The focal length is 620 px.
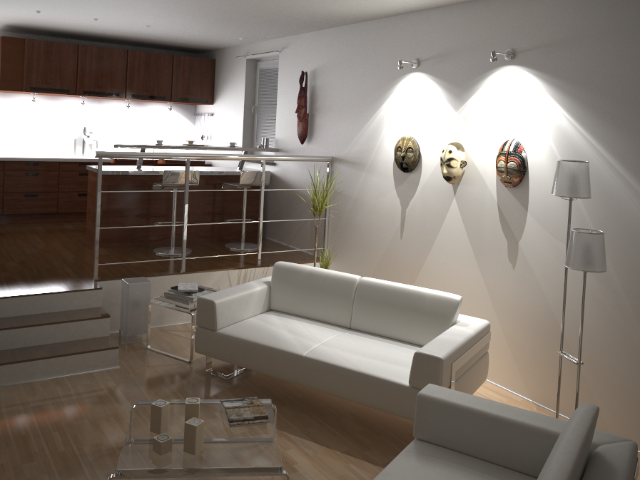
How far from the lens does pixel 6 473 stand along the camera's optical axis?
3.24 metres

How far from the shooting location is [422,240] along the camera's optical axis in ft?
17.2

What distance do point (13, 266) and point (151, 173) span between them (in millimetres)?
1666

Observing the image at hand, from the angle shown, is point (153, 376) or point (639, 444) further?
point (153, 376)

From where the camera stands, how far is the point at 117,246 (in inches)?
255

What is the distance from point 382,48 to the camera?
216 inches

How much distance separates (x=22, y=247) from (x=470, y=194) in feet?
14.2

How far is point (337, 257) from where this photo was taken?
6266 millimetres

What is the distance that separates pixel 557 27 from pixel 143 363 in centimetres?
372

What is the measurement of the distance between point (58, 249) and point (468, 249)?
3.97m

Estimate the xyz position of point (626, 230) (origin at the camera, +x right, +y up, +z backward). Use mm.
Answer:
(1813, 62, -3775)

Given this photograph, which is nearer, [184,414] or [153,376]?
[184,414]

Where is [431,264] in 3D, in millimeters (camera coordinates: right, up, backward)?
(900, -193, -5169)

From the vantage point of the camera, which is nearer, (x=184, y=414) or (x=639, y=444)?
(x=184, y=414)

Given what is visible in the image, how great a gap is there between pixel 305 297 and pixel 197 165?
4486 mm

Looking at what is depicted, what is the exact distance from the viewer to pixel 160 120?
8.80m

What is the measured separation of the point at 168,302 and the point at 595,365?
9.74ft

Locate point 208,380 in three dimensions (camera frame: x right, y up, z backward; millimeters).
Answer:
(-769, -955, -4480)

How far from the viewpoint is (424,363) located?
11.6 ft

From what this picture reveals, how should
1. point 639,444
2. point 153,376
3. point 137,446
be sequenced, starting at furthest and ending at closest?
point 153,376 > point 639,444 > point 137,446

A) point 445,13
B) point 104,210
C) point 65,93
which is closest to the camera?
point 445,13

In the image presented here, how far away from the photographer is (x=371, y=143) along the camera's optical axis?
18.7ft

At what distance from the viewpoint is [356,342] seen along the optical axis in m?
4.19
